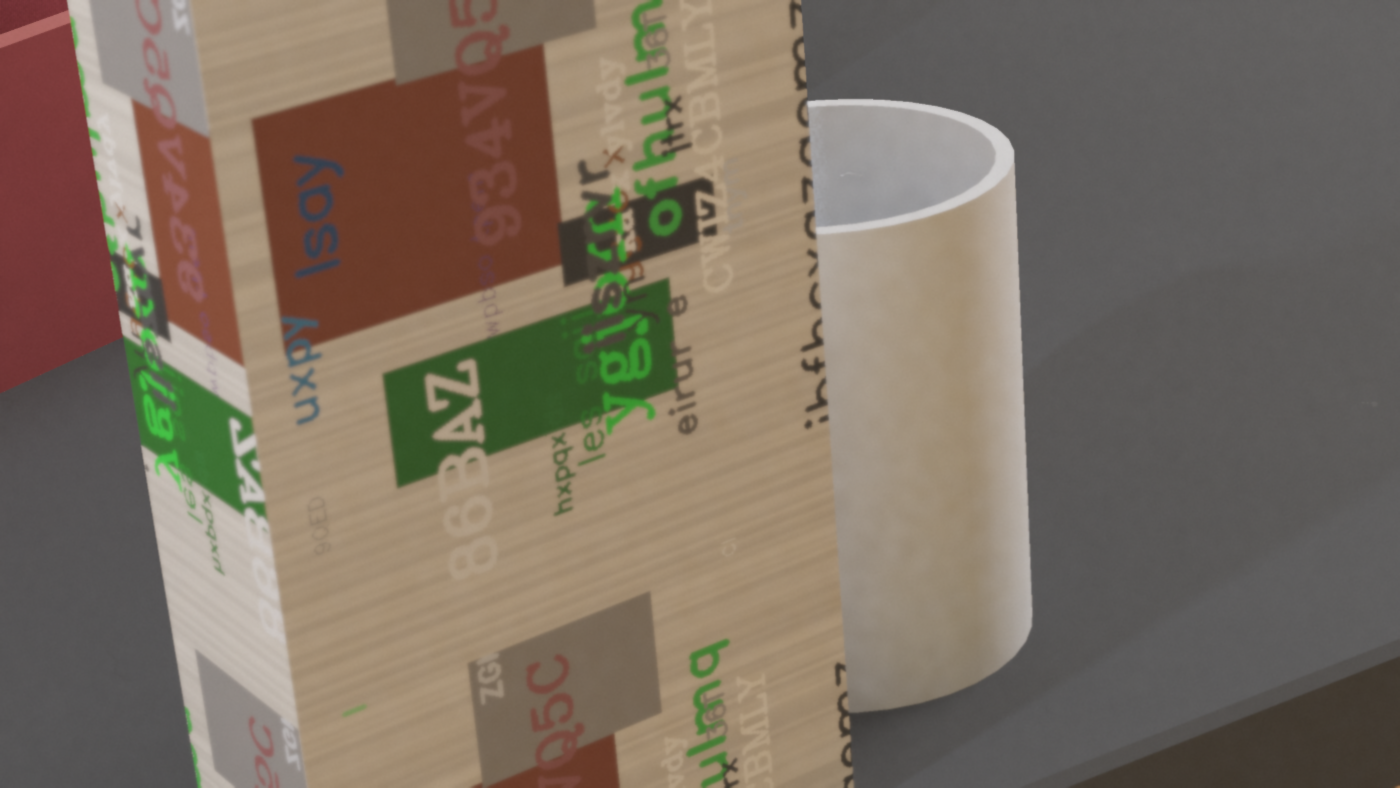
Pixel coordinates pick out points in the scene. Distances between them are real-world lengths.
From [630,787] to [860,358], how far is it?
82 mm

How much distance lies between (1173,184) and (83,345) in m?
0.260

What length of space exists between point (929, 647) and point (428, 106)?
159 millimetres

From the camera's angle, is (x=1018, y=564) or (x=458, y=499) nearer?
(x=458, y=499)

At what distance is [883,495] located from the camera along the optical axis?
0.524 meters

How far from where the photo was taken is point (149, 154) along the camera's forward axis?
0.424m

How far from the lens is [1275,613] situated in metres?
0.560

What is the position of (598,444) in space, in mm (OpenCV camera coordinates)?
(-15, 7, 458)

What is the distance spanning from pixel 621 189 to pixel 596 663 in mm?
73

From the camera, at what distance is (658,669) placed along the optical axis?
18.78 inches

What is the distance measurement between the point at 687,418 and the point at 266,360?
72mm

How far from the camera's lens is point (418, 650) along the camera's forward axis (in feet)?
1.475

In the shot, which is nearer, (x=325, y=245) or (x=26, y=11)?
(x=325, y=245)

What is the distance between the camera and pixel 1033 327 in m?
0.684

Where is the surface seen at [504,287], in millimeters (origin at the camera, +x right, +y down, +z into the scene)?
(-27, -15, 440)

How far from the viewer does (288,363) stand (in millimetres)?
423

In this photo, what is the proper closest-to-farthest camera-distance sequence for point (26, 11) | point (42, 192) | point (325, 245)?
point (325, 245) → point (42, 192) → point (26, 11)

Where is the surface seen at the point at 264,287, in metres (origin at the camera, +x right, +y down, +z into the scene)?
(-0.058, -0.014, 0.417)

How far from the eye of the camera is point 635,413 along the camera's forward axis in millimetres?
460

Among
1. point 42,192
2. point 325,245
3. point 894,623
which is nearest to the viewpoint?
point 325,245

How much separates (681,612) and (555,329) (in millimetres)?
54

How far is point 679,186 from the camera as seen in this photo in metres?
0.452
